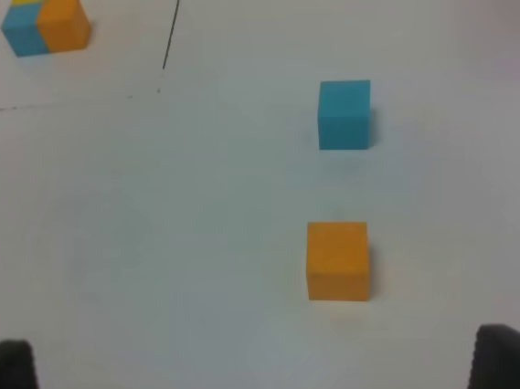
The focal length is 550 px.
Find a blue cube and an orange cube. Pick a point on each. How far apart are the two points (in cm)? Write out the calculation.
Blue cube: at (344, 113), depth ≈ 43.4 cm
Orange cube: at (337, 259), depth ≈ 36.0 cm
Gap in the image plane ≈ 11.2 cm
Depth gap = 43.4 - 36.0 = 7.4 cm
Total distance = sqrt(gap in the image plane^2 + depth gap^2) = sqrt(11.2^2 + 7.4^2) = 13.4 cm
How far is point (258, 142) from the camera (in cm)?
48.7
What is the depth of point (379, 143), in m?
0.46
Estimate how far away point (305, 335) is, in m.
0.37
